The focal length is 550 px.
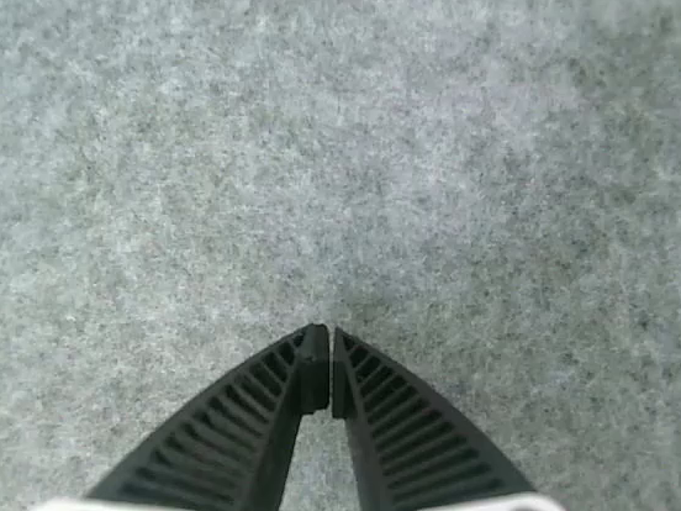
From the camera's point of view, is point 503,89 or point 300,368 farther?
point 503,89

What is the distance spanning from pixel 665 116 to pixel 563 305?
55mm

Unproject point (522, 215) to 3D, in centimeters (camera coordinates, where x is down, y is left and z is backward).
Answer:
(-1.0, -4.6, -13.9)

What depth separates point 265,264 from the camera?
14.3 cm

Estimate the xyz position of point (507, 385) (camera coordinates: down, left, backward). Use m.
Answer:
(0.032, -0.041, -0.136)

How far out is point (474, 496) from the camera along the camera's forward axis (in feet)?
0.268

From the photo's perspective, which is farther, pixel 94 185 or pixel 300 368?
pixel 94 185

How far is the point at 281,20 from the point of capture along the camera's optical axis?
0.149 m

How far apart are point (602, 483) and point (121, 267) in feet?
0.427

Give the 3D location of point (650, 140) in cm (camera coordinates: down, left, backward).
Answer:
(-2.9, -7.9, -13.8)

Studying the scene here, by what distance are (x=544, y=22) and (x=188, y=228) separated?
0.353ft

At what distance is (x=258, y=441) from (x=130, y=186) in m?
0.083

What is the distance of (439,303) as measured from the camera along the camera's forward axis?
139mm

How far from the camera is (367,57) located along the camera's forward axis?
146 mm

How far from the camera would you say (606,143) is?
139mm

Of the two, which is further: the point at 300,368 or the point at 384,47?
the point at 384,47

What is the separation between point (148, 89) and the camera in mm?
150

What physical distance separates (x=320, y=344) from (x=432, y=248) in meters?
0.039

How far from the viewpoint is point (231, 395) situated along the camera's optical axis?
107mm

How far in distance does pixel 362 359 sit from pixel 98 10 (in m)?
0.118

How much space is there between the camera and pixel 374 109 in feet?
0.475
